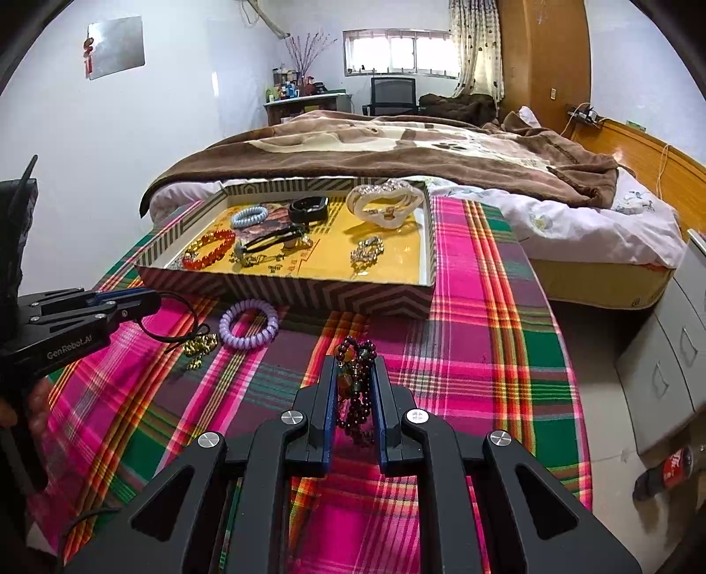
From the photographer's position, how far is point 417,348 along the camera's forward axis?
189 mm

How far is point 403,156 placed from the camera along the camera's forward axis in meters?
0.739

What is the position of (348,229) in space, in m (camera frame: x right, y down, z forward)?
(-0.003, -0.079, 0.314)

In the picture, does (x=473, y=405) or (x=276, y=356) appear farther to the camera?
(x=276, y=356)

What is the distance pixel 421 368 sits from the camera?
0.177 metres

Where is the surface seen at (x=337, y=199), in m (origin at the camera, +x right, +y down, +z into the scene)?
(-0.020, -0.143, 0.383)

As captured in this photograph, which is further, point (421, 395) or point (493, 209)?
point (493, 209)

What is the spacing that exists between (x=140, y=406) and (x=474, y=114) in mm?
2602

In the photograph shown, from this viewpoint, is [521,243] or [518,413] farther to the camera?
[521,243]

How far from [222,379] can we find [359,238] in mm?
202

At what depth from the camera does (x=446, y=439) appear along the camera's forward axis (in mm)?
64

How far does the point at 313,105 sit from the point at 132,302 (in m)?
2.691

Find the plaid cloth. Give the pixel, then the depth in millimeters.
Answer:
(476, 309), 213 millimeters

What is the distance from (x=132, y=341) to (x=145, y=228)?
1.447 metres

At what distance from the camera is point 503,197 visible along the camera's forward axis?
520mm

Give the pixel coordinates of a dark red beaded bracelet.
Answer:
[355,399]

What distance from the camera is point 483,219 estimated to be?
1.093 ft

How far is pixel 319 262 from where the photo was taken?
26.8 cm

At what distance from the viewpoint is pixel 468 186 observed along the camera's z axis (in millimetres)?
536

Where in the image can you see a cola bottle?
[666, 472]
